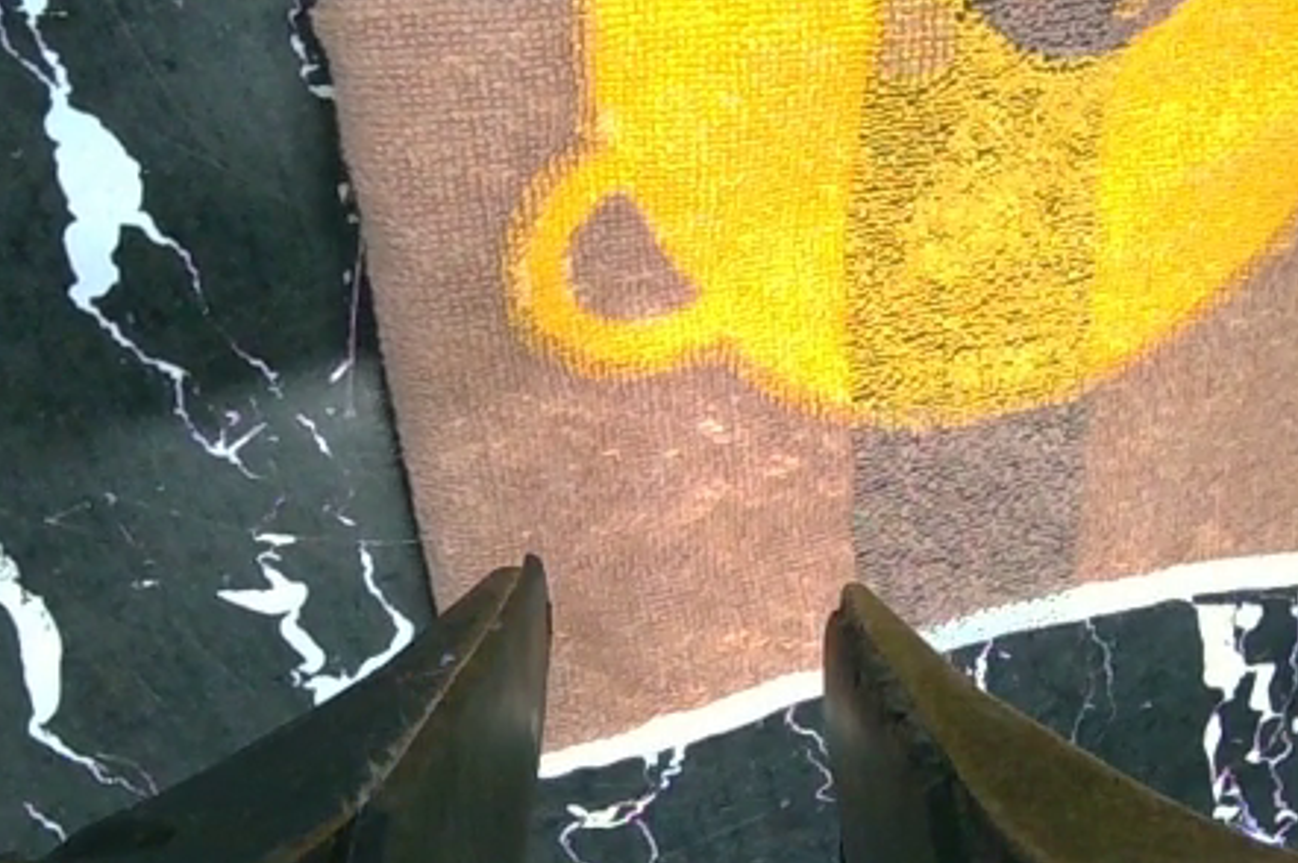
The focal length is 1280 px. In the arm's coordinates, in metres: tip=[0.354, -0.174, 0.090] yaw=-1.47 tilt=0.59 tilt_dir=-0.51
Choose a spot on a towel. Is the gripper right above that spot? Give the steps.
Towel: pixel (973, 227)
Spot straight below the gripper: (548, 411)
Offset right in the image ~ 0.072 m
Offset up in the image ~ 0.025 m
Image right, in the arm's axes = (cos(yaw), sin(yaw)) = (cos(-1.47), sin(-1.47)) = (0.101, -0.995)
Image up, in the arm's axes = (-sin(yaw), cos(yaw)) = (0.995, 0.101)
Move = offset right * image right + offset up * image up = 0.072 * (0.101, -0.995) + 0.025 * (0.995, 0.101) = (0.032, -0.069) m
Goal = tip + move = (0.354, -0.174) + (0.032, -0.069) = (0.386, -0.243) m
Distance to move = sqrt(0.032**2 + (-0.069)**2) = 0.076 m
Lined up (within 0.02 m)? 0.076 >= 0.02, so no
